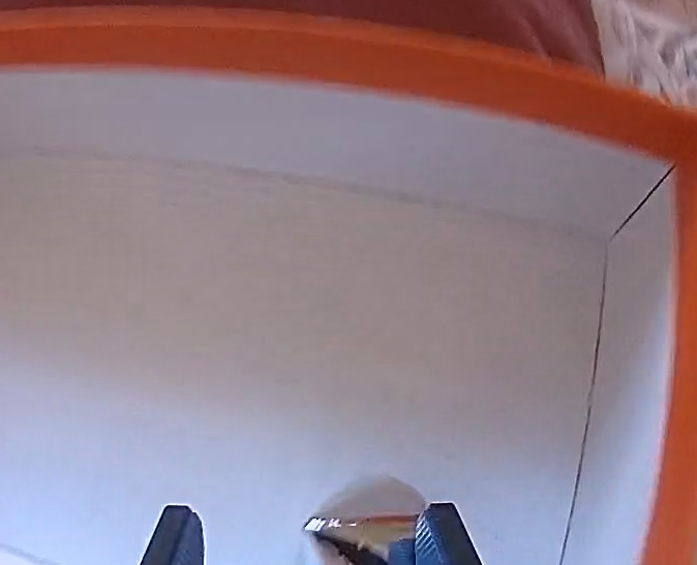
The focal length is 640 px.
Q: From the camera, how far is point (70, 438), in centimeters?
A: approximately 15.8 cm
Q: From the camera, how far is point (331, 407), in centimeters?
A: approximately 15.8 cm
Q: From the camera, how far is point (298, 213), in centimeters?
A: approximately 16.8 cm
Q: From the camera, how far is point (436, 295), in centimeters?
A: approximately 16.3 cm
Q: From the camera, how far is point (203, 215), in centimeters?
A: approximately 17.0 cm
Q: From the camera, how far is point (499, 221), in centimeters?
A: approximately 16.5 cm
